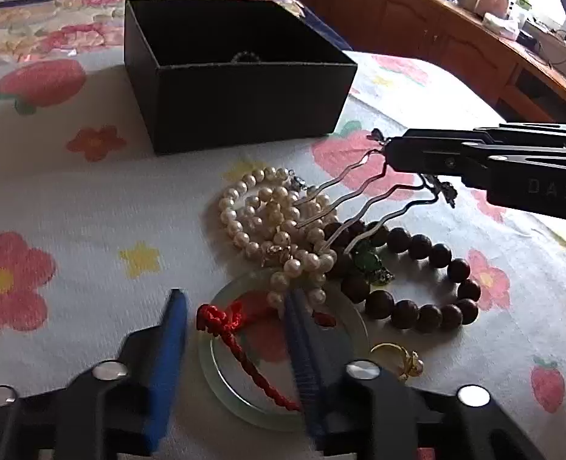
Please report the distance between the lens and the point at (131, 417). In mm, please.
65 millimeters
Am I right that the point at (231, 386) is closer to the camera than the point at (473, 120), or not? Write 1 for yes and 0 for no.
1
Is the point at (443, 3) or is the point at (310, 364) the farther one from the camera?
The point at (443, 3)
What's the camera's distance to the point at (28, 151)? In mm, please.
179 millimeters
